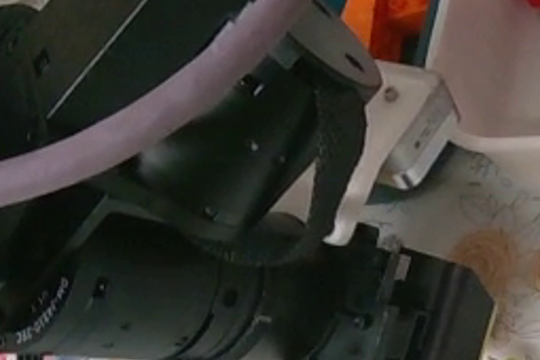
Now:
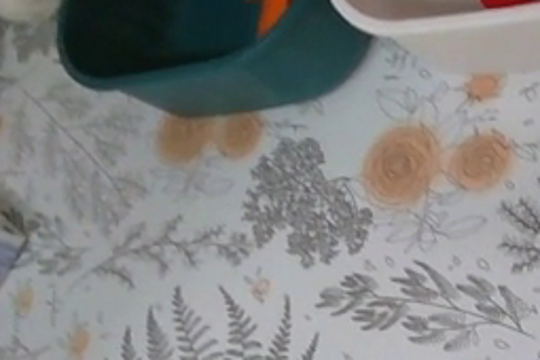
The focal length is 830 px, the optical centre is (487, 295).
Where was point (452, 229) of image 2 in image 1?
[525, 329]
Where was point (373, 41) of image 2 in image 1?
[460, 150]
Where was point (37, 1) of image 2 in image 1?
hidden
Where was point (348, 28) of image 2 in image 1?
hidden
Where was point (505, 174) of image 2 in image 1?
out of view
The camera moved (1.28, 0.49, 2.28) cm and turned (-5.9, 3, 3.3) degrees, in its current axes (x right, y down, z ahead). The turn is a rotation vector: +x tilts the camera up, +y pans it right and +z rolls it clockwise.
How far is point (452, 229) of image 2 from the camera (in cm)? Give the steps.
Match in image 1: (525, 329)
Lens distortion: small
With the camera's turn undone = (525, 329) rotated by (5.9, -3, -3.3) degrees = (481, 242)
Disparity in x = 481 − 452 = 29 px
Pixels from centre = 481 − 487 = -6 px
Depth = (focal length × move right − pixels from centre × move ahead) ÷ disparity = (830 × 1.28 − (-6) × 2.28) ÷ 29 = (1062.4 − (-13.68)) ÷ 29 = 1076.08 ÷ 29 = 37.1 cm
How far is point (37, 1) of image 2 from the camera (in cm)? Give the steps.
Match in image 1: hidden, so can't triangulate
Depth by eye ≈ 51.9 cm
